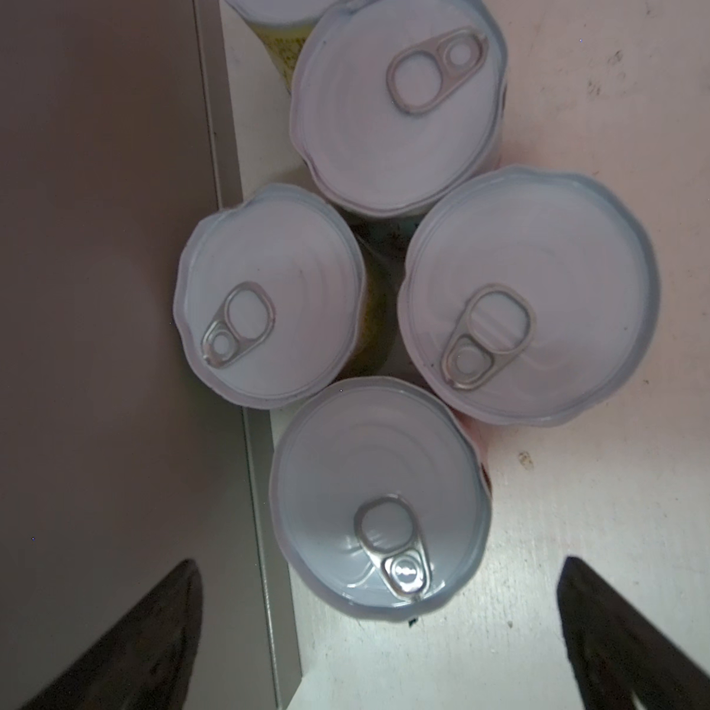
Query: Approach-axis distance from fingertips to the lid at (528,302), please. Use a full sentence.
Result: In the pointing direction, the distance still to close between the jaws and the lid at (528,302) is 5.2 cm.
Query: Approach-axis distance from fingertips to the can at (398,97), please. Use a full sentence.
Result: In the pointing direction, the distance still to close between the jaws and the can at (398,97) is 9.2 cm.
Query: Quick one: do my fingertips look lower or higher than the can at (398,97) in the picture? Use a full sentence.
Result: The fingertips are lower in the picture.
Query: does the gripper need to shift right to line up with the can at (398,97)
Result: Yes.
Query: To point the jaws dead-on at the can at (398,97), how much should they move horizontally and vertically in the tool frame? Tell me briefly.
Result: You'd move 1.0 cm right and 9.9 cm up.
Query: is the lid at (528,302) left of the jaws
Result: No.
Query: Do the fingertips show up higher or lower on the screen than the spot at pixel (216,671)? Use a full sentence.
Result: The fingertips are higher in the frame.
